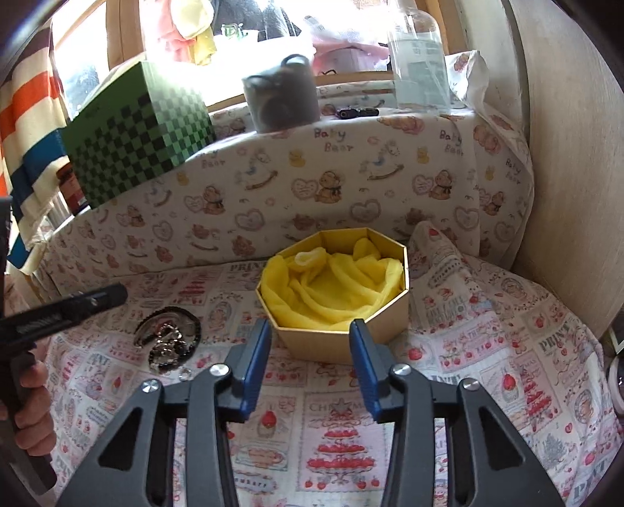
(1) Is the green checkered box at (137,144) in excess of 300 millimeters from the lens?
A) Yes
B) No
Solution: B
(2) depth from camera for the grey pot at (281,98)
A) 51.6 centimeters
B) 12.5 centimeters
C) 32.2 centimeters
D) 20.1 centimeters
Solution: D
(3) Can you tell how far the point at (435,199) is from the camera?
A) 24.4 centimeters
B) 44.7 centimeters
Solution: A
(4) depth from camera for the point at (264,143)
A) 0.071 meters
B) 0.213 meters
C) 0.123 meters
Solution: B
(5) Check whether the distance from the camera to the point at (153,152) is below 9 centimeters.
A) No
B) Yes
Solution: A
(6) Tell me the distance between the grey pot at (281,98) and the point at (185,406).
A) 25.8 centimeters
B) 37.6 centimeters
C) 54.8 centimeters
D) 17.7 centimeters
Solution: A
